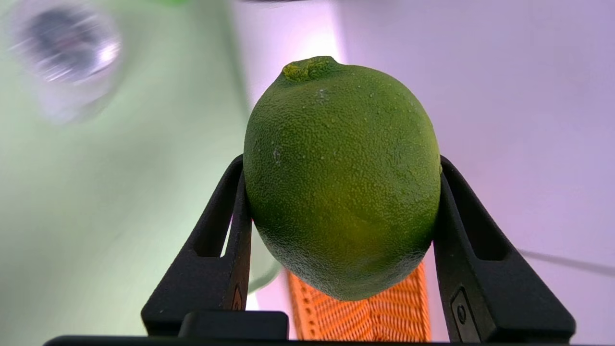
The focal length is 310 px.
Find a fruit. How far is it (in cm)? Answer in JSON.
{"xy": [342, 168], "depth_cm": 8.4}
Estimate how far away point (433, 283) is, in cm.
42.9
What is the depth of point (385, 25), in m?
0.37
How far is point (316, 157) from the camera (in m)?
0.09
